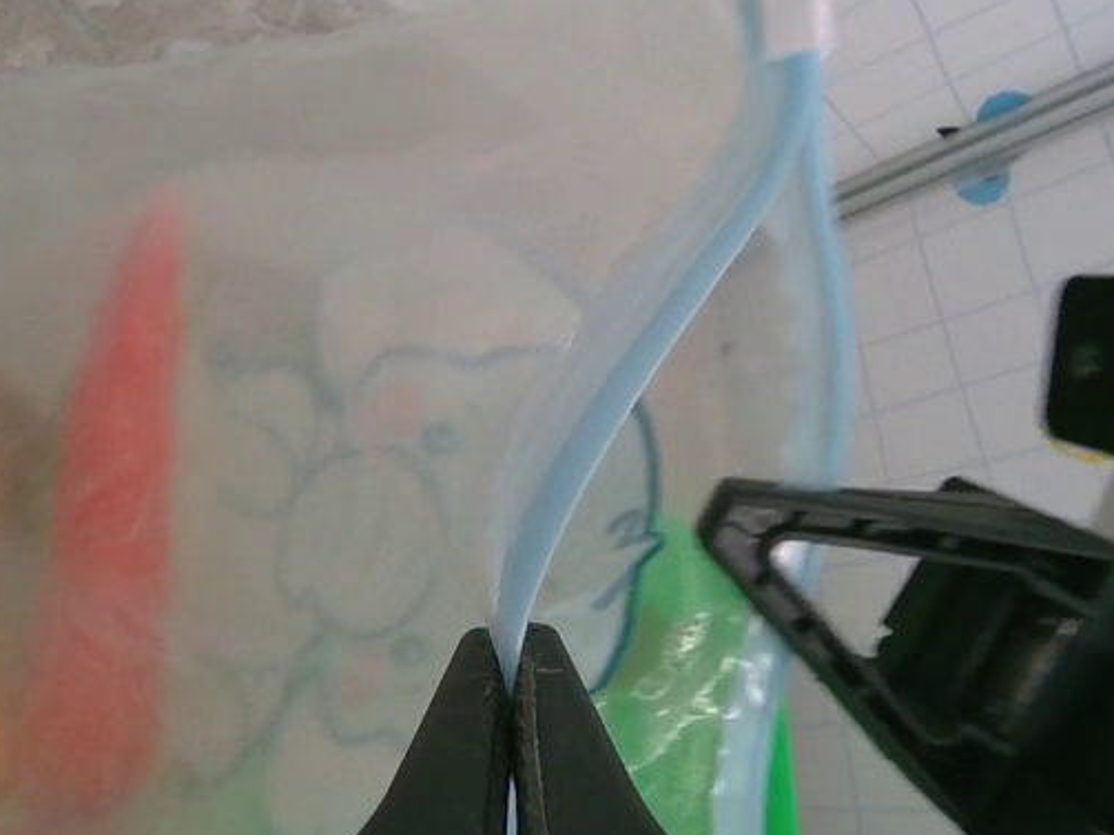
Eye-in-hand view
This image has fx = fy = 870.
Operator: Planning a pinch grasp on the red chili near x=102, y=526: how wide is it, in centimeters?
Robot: Somewhere near 4.7 cm.
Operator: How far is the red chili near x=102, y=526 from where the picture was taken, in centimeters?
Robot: Looks like 35.9 cm.
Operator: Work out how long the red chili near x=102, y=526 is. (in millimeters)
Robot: Roughly 280 mm at its longest.
